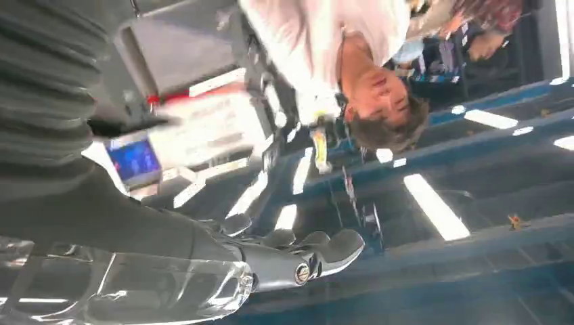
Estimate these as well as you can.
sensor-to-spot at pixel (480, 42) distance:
6.3 ft
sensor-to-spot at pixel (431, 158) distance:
14.4 ft
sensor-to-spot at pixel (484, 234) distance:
7.3 ft
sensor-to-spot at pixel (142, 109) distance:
4.3 ft
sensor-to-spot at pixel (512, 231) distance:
7.0 ft
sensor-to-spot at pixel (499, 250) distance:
7.3 ft
